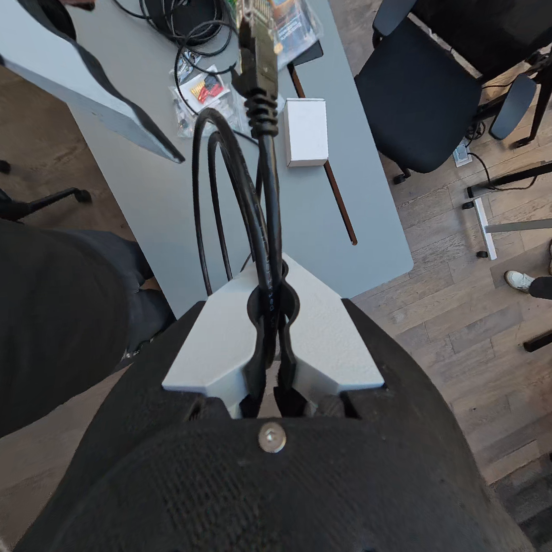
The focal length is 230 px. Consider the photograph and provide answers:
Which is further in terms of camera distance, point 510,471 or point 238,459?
point 510,471

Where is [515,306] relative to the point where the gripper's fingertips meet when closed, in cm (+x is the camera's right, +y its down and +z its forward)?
(177.7, 24.3, 156.6)

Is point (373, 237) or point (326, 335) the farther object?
point (373, 237)

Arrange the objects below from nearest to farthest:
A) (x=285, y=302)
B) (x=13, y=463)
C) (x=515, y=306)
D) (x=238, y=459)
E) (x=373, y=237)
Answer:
(x=238, y=459)
(x=285, y=302)
(x=373, y=237)
(x=13, y=463)
(x=515, y=306)

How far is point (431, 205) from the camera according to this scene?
1.556 m

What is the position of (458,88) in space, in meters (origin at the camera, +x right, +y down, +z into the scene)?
(0.765, -0.783, 0.970)

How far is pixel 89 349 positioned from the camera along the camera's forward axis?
406 mm

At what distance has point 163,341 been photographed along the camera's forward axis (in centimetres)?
7.8

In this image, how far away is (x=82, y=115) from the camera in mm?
597

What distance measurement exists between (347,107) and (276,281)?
2.609 feet

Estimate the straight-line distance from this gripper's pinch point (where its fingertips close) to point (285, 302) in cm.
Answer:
5.6

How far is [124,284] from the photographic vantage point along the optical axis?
22.38 inches

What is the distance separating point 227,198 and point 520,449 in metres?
2.908

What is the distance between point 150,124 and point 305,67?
775 mm

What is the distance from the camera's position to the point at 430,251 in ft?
5.210

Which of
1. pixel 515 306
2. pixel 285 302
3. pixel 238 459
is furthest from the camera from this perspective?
pixel 515 306

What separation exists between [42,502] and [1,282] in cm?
208.2

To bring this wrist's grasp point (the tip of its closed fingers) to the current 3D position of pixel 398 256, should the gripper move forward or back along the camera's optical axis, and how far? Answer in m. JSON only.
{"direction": "forward", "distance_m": 0.603}

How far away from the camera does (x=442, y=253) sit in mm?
1601

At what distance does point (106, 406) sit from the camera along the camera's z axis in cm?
6.0

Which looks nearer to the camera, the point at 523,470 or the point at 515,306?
the point at 515,306

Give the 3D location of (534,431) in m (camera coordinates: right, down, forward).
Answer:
(2.074, 1.246, 1.857)

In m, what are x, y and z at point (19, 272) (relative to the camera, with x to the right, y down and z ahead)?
(-0.337, -0.004, 0.305)

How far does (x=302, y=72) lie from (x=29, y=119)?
147.7 cm

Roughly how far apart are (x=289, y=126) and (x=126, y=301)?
60.7 centimetres

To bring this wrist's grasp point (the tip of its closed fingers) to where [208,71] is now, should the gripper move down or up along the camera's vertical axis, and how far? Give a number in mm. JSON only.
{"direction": "up", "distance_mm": 532}

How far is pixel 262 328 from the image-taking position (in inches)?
4.33
